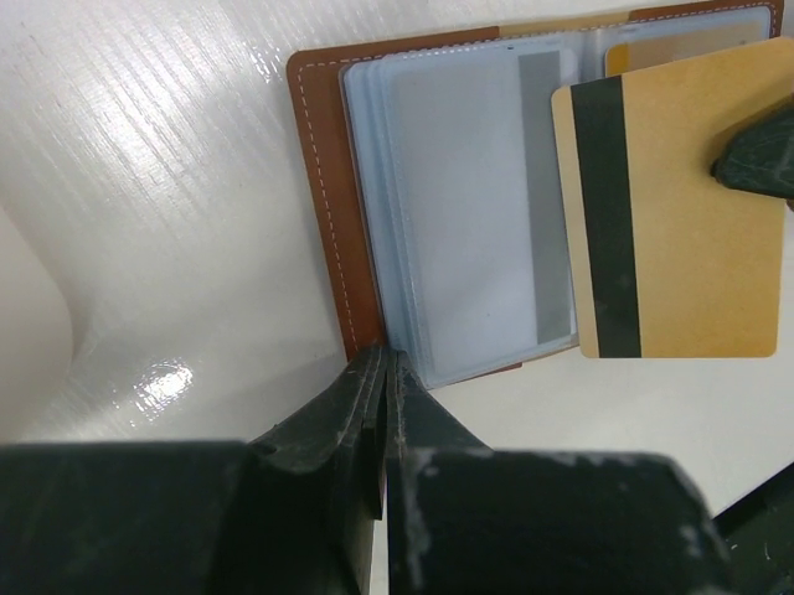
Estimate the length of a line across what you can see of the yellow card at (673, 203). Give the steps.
Physical size: about 8.4 cm
Opposite edges: (673, 62), (673, 357)
Size in the image = 357 - 62 = 295 px
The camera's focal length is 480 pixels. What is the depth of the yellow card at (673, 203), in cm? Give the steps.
Distance from the camera = focal length * physical size / size in the image = 480 * 8.4 / 295 = 13.7 cm
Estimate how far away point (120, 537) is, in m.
0.028
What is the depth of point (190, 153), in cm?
11.9
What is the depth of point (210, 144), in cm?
12.0
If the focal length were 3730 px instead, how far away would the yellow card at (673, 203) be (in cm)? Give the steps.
Distance from the camera = focal length * physical size / size in the image = 3730 * 8.4 / 295 = 106.2 cm
